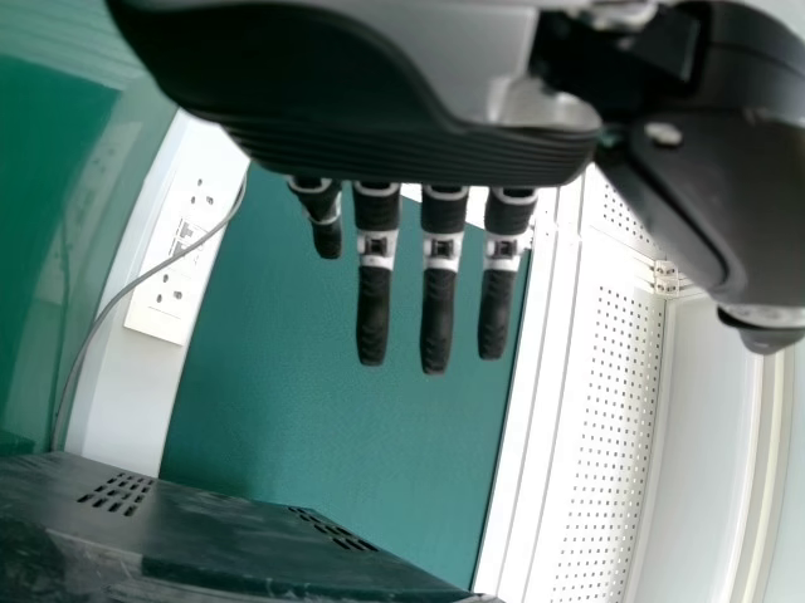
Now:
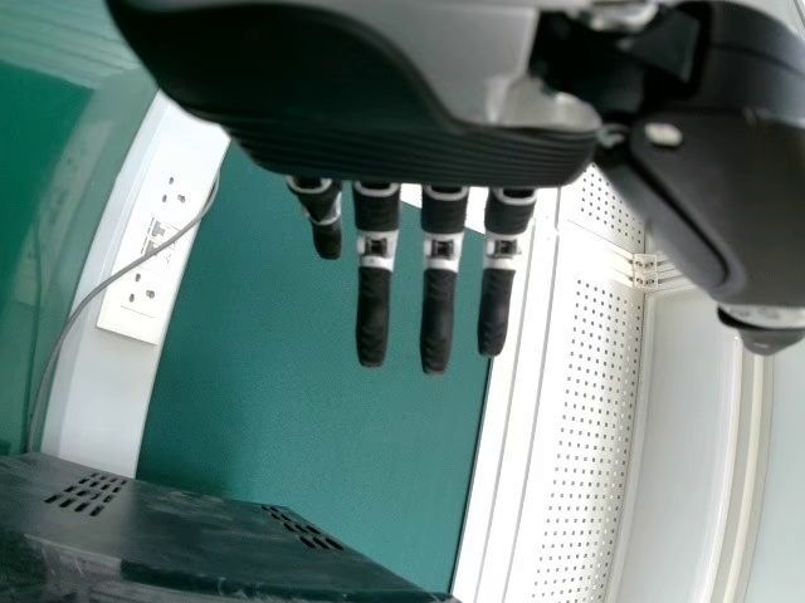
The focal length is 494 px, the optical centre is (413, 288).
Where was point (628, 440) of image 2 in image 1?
[648, 446]
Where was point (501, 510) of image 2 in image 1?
[522, 515]
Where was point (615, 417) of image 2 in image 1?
[636, 424]
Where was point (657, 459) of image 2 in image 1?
[676, 465]
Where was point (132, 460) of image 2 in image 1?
[156, 461]
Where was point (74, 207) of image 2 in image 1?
[102, 208]
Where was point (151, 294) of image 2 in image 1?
[178, 295]
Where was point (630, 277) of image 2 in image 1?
[652, 283]
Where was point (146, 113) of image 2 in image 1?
[175, 115]
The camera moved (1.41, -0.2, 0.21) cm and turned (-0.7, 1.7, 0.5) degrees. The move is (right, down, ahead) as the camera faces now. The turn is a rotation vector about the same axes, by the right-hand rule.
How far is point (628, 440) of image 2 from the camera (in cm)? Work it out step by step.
In image 1: (648, 446)
Lens distortion: too large to triangulate
Depth by eye ≈ 84.6 cm
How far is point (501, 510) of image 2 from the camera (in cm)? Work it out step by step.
In image 1: (522, 515)
Lens distortion: too large to triangulate
Depth by eye ≈ 69.3 cm
